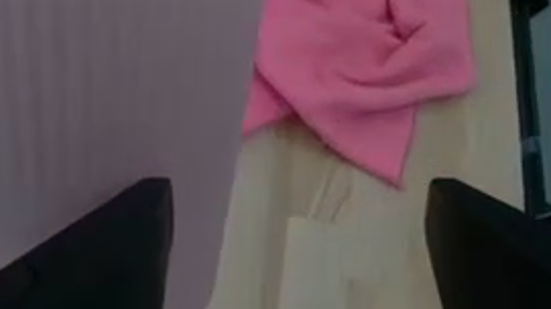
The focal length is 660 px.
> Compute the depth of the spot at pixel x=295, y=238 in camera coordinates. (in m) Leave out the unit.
0.447
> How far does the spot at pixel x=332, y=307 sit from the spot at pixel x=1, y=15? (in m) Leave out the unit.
0.377
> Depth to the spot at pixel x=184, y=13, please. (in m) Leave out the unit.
0.100
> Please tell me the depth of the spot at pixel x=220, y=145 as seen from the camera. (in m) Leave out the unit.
0.120
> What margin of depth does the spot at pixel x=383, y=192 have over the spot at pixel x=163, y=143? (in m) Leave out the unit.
0.373
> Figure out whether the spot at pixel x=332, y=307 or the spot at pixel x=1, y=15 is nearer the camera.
spot at pixel x=1, y=15
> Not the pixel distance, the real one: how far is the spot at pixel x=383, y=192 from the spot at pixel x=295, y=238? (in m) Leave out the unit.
0.080
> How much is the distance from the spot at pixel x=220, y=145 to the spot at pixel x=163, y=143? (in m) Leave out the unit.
0.012
